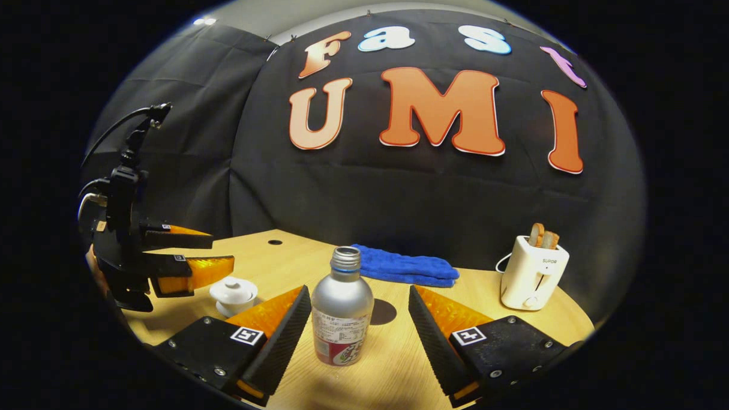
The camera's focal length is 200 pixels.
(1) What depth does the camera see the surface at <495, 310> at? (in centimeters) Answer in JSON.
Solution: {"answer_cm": 25.6}
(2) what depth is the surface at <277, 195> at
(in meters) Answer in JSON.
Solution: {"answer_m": 0.673}
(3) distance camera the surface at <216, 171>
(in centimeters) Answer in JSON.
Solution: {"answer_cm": 65.3}
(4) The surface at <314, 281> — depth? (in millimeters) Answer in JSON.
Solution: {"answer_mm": 351}
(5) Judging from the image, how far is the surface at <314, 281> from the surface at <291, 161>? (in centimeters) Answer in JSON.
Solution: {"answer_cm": 47.5}
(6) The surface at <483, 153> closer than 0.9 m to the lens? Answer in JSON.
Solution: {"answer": true}
